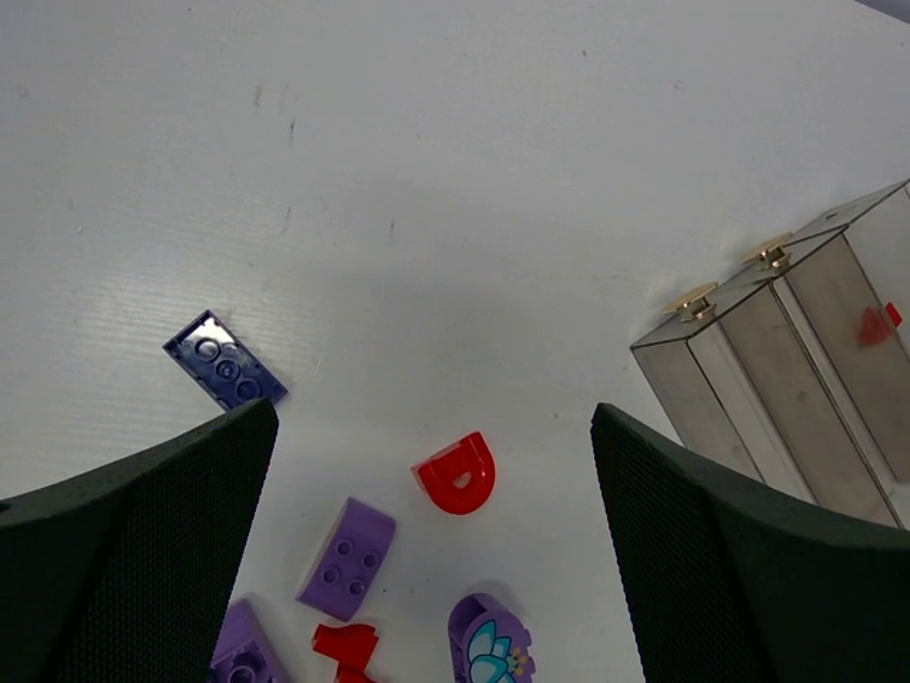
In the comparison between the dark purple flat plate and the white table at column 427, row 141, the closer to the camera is the dark purple flat plate.
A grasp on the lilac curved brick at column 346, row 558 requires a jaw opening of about 1.3 inches.
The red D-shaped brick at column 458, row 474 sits 13.0 inches from the camera.
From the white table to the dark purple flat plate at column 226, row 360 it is 7.3 inches.
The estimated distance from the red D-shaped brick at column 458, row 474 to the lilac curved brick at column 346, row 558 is 3.1 inches.
